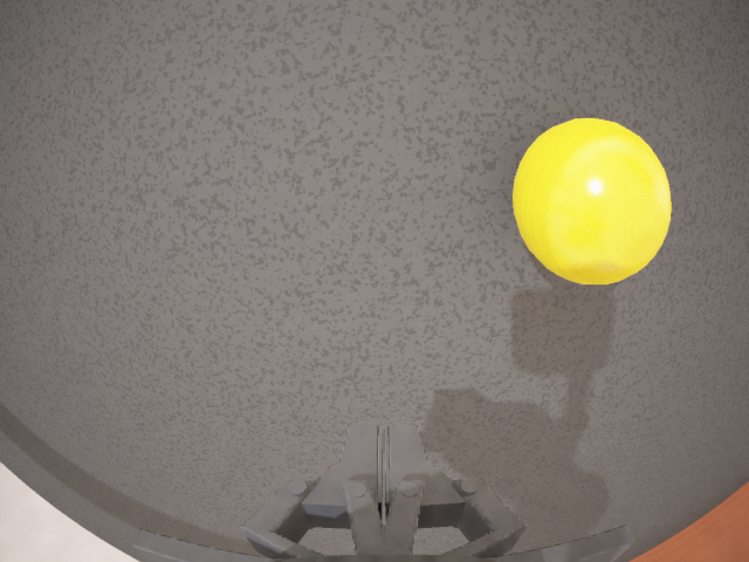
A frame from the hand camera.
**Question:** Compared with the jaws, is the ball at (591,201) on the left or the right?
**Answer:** My answer: right.

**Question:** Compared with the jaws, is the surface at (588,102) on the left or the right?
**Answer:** My answer: right.

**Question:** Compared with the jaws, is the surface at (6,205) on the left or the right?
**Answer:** My answer: left.

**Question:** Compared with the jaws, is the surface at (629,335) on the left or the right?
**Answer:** My answer: right.

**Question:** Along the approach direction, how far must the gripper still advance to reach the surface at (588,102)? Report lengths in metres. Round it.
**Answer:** About 0.06 m, forward only.

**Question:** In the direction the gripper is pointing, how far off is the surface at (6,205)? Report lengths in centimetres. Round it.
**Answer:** Roughly 6 cm.

